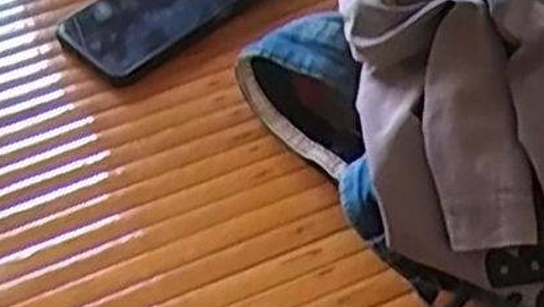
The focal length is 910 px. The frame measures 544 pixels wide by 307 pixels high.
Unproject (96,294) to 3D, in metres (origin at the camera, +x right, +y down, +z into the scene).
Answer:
(-0.092, 0.074, 0.474)

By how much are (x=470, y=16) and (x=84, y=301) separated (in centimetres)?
24.0

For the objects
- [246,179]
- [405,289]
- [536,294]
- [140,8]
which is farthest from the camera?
[140,8]

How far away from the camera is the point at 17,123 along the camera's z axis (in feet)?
1.852

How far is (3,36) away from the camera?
629 millimetres

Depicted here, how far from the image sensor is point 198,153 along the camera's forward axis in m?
0.532

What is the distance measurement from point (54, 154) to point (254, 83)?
131 mm

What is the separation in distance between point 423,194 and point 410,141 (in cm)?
2.4

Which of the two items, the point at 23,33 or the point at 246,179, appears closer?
the point at 246,179

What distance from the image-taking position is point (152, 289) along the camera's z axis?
1.562 ft

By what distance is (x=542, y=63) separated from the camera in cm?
40.2

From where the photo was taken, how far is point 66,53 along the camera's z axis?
1.978 feet

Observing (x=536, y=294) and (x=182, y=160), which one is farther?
(x=182, y=160)

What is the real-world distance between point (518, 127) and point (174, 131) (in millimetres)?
219

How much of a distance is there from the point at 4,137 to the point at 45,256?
104 millimetres

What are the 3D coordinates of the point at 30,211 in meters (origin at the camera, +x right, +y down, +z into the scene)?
(-0.139, 0.034, 0.522)

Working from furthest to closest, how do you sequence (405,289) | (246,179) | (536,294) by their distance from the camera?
(246,179)
(405,289)
(536,294)

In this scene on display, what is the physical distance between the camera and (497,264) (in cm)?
41.2

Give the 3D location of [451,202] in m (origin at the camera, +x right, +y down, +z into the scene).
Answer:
(0.079, 0.021, 0.405)

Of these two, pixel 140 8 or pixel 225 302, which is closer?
pixel 225 302

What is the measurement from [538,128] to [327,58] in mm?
142

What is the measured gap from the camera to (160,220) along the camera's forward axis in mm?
507

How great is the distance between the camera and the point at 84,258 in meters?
0.492
